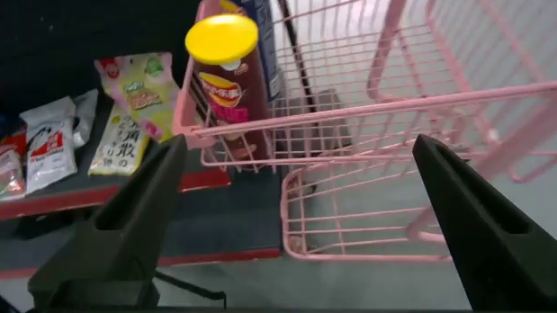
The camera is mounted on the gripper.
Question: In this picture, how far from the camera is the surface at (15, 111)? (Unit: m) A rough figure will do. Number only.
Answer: 0.87

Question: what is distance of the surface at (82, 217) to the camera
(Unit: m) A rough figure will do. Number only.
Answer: 1.13

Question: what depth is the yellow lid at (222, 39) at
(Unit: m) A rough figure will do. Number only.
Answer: 0.28

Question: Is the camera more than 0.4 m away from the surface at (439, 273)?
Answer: Yes.

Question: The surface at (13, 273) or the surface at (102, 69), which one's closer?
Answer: surface at (102, 69)

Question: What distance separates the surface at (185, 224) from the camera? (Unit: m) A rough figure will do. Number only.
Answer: 1.02

